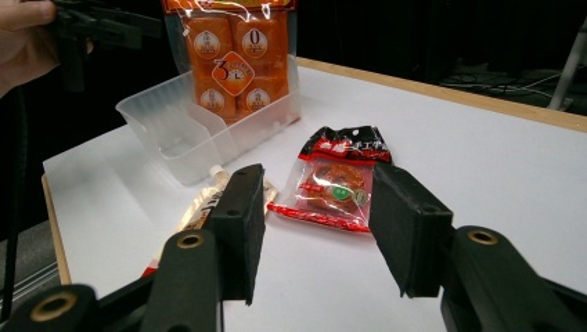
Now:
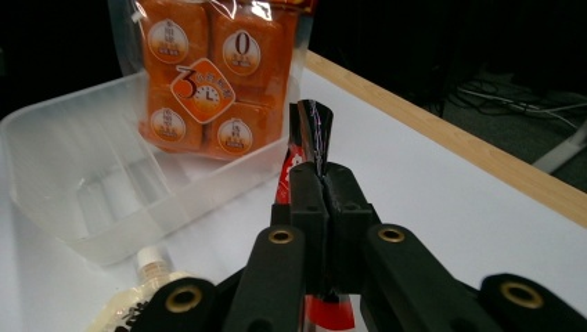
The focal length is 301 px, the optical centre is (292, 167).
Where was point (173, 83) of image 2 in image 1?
[213, 71]
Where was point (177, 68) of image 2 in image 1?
[214, 61]
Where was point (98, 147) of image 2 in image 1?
[166, 126]
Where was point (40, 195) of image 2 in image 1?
[146, 142]
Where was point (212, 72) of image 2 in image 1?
[237, 60]
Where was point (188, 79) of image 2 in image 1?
[222, 67]
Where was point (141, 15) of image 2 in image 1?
[189, 31]
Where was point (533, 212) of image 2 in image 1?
[466, 111]
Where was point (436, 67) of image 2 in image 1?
[415, 67]
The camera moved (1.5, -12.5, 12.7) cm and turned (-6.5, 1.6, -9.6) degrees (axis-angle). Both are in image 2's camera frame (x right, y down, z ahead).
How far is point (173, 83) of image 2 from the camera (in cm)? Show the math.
In image 1: (213, 71)
Lens distortion: small
Corrected for the turn = (213, 71) rotated by (6.5, -1.6, 9.6) degrees = (221, 18)
Parallax in y = 18 − 83 = -65 px
Pixels from centre = 18 − 167 = -149 px
Depth = (focal length × move down − pixels from centre × move ahead) ÷ parallax = (301 × (-12.5) − (-149) × 12.7) ÷ (-65) = (-3762.5 − (-1892.3)) ÷ (-65) = -1870.2 ÷ (-65) = 28.8 cm
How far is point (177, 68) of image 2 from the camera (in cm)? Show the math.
In image 1: (214, 61)
Lens distortion: small
Corrected for the turn = (214, 61) rotated by (6.5, -1.6, 9.6) degrees = (224, 7)
Parallax in y = 7 − 68 = -61 px
Pixels from centre = 7 − 167 = -160 px
Depth = (focal length × move down − pixels from centre × move ahead) ÷ parallax = (301 × (-12.5) − (-160) × 12.7) ÷ (-61) = (-3762.5 − (-2032)) ÷ (-61) = -1730.5 ÷ (-61) = 28.4 cm
